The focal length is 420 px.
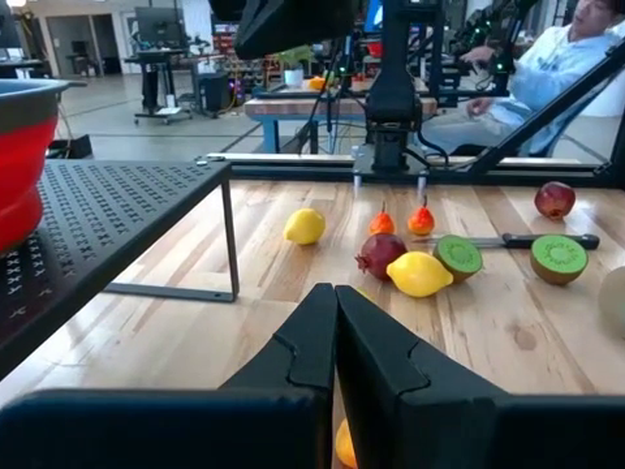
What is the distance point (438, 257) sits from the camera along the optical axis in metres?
0.433

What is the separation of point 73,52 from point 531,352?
218.04 inches

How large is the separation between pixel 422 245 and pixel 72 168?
388mm

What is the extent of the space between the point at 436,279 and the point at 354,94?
52.05 inches

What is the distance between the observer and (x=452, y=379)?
61 mm

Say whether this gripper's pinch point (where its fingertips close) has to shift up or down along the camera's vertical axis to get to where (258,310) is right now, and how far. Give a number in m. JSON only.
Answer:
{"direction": "down", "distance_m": 0.053}

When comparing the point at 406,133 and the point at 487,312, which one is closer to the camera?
the point at 487,312

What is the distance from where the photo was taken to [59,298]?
0.604 ft

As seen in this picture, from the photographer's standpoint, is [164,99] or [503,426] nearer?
[503,426]

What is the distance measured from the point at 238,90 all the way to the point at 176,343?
483.0 centimetres

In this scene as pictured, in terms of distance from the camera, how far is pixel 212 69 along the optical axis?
15.220ft

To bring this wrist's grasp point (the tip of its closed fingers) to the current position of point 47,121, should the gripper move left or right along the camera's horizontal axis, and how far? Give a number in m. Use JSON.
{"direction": "left", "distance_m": 0.144}

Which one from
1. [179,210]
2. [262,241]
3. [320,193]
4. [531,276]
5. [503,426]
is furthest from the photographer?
[320,193]

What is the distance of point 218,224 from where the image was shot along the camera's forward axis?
1.933 feet

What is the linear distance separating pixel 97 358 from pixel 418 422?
360 mm

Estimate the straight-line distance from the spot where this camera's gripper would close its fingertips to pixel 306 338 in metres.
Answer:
0.036

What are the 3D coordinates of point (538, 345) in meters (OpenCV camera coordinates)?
(0.185, 0.091, 0.349)

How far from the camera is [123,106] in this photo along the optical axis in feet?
17.184

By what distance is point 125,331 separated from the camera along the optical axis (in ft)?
1.236

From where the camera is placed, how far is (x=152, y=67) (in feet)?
14.617

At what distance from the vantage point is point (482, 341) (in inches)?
13.98

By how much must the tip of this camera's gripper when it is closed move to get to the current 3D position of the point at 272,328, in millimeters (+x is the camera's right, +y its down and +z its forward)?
(-42, 64, 267)

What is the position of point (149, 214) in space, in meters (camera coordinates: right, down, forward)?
(-0.106, -0.013, 0.270)

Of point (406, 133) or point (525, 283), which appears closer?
point (525, 283)

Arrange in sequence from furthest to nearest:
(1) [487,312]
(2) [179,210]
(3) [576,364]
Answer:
(1) [487,312]
(3) [576,364]
(2) [179,210]

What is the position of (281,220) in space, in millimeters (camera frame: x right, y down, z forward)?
(-44, -19, 596)

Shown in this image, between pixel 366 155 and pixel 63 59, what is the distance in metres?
5.033
